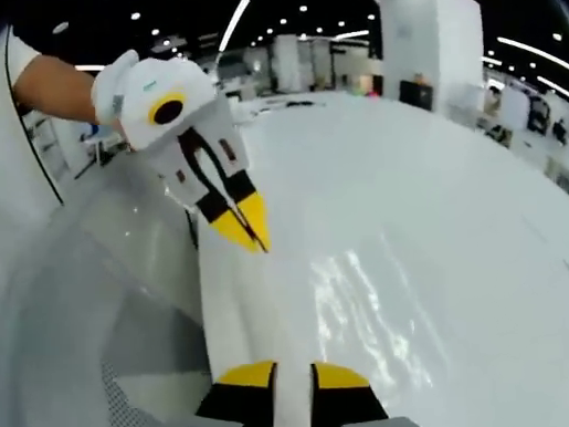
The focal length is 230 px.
> Compute the depth of the spot at pixel x=229, y=264 in camera coordinates. Measure in cm. Digits only.
26.5
> So how far away from us is the spot at pixel x=271, y=186 in this picture? Measure in cm. Digits only.
40.7
> How distant is the spot at pixel x=262, y=230 from the spot at pixel x=334, y=114? Measure in cm. Digits only.
83.8
> How far into the scene is the spot at pixel x=223, y=201, counting from the camera? Measure in cm. Digits only.
18.7
> Give the depth of the spot at pixel x=334, y=114 relative to the camera. Measure in cm. Digits only.
88.3
